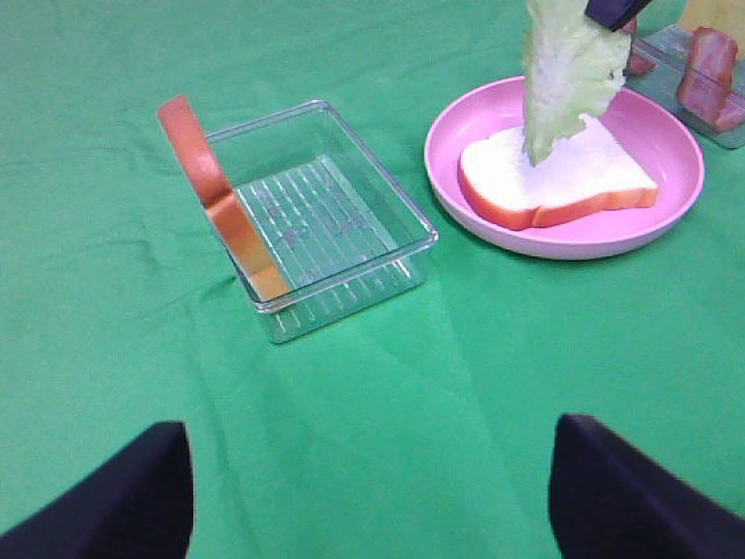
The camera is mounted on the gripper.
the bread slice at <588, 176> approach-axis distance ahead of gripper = 15.5 in
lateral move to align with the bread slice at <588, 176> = right 6.8 in
